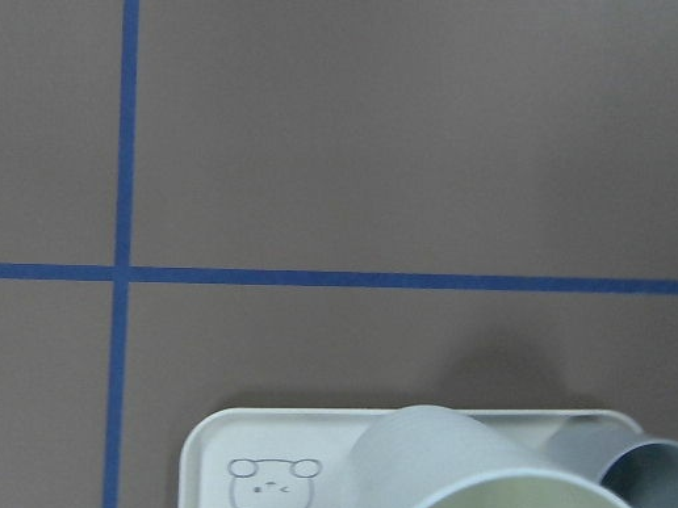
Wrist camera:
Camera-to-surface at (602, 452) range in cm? 35.1
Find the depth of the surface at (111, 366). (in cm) 38.7
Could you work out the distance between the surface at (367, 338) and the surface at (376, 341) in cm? 0.7
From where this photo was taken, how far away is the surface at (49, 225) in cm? 38.4
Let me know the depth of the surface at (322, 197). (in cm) 40.4
